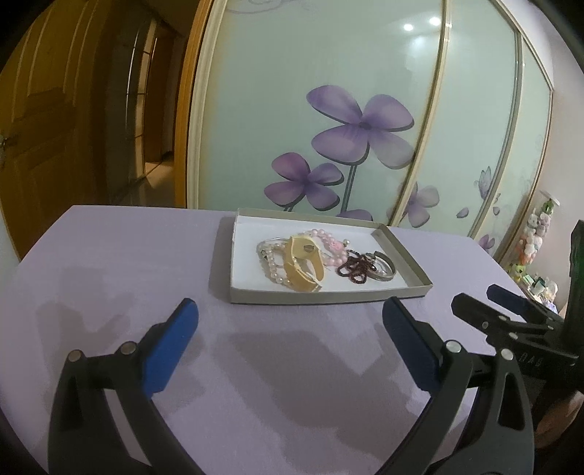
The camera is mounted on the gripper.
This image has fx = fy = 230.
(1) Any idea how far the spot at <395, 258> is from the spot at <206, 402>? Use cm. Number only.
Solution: 37.4
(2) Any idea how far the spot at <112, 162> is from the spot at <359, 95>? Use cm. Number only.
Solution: 196.3
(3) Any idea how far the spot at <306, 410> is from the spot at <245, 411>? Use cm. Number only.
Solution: 5.4
